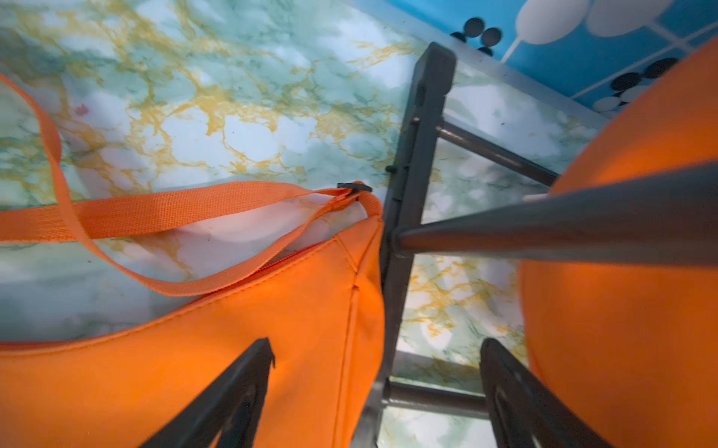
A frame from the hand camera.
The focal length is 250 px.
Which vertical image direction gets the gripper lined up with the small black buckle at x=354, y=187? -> up
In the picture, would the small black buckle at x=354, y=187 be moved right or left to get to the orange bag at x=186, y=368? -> left
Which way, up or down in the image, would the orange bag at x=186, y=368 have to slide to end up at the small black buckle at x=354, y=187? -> up
